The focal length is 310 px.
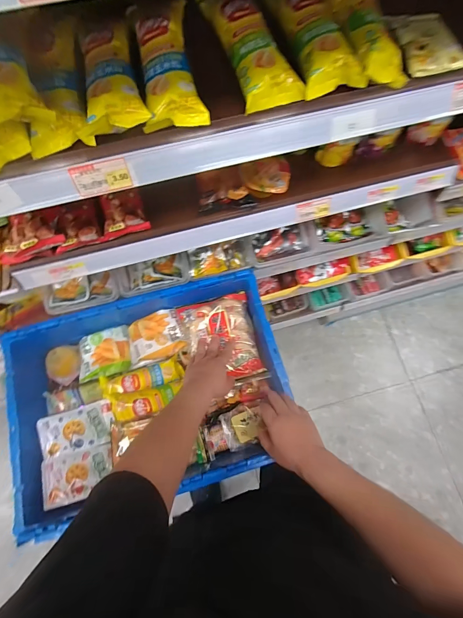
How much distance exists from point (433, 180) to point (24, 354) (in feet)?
3.100

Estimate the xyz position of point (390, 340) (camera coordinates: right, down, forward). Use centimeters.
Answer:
(72.3, 14.4, 141.3)

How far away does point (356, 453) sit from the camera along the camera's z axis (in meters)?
1.302

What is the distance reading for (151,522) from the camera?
1.163 feet

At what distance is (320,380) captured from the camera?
135.1cm

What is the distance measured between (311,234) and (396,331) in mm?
922

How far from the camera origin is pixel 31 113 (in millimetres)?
336

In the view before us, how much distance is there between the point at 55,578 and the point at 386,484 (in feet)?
4.454

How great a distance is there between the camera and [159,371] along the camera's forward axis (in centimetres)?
76.5

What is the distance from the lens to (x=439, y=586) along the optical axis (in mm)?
328

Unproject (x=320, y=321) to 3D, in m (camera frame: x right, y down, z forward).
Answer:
(0.400, 0.057, 1.402)

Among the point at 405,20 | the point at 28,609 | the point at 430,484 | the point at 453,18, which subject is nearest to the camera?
the point at 28,609

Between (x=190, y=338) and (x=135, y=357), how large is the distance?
13.8 centimetres

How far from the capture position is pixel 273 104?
0.401 m

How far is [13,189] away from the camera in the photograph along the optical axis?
0.391m

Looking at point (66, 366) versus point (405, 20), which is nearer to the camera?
point (405, 20)

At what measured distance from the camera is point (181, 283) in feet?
2.359

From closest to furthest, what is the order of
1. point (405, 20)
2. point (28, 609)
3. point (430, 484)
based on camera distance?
point (28, 609) < point (405, 20) < point (430, 484)

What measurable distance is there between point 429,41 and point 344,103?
5.94 inches

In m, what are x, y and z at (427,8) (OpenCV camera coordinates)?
(0.390, -0.600, 0.612)

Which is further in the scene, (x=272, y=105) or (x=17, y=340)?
(x=17, y=340)

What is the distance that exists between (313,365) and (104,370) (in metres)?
0.911
